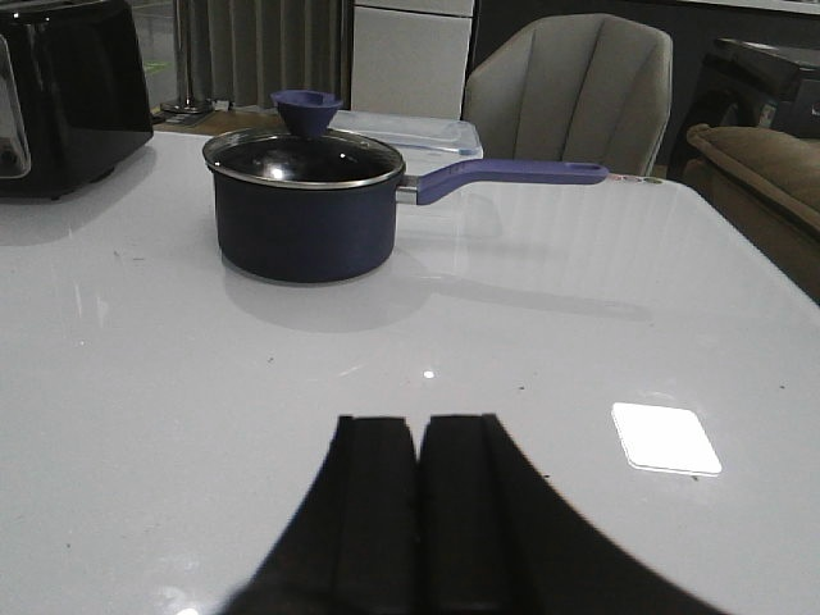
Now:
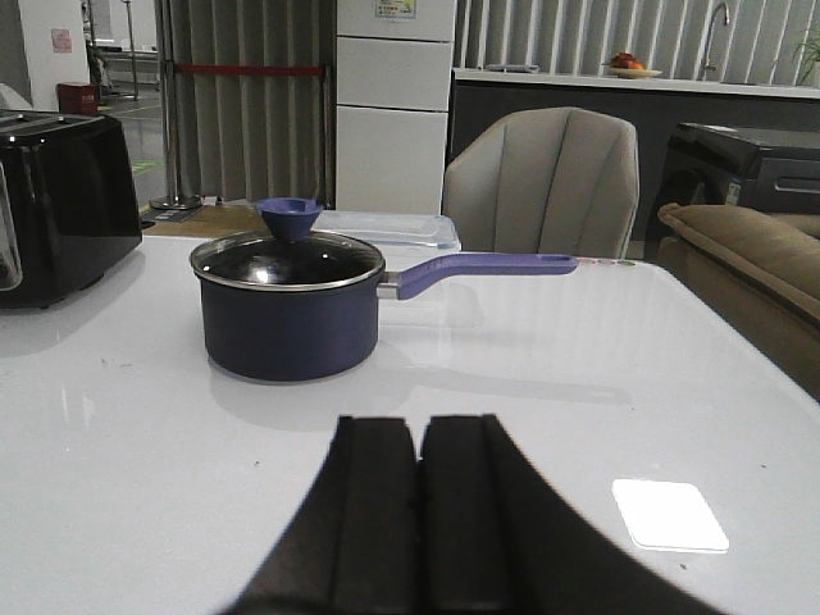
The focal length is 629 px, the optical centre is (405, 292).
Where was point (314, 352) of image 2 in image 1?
[329, 255]
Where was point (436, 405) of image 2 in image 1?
[450, 313]
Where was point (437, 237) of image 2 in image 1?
[459, 143]
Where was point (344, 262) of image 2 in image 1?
[362, 162]
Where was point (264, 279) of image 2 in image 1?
[280, 176]
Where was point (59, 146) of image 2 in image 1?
[66, 28]
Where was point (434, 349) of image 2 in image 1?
[451, 258]
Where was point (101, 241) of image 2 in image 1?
[111, 133]
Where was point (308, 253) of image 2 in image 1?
[325, 150]
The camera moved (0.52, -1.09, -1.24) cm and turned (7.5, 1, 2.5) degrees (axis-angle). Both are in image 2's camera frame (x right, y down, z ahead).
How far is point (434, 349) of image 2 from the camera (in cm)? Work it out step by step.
Same point in image 1: (451, 258)
Lens distortion: small
With the camera's turn undone = (451, 258) rotated by (-7.5, -1, -2.5) degrees = (440, 339)
Disparity in y = 339 - 349 = -10 px
Pixels from centre = 339 - 292 = 47 px
Depth = (focal length * move down - pixels from centre * move ahead) / disparity = (629 * (-1.09) - 47 * (-1.24)) / (-10) = (-685.61 - (-58.28)) / (-10) = -627.33 / (-10) = 62.7 cm
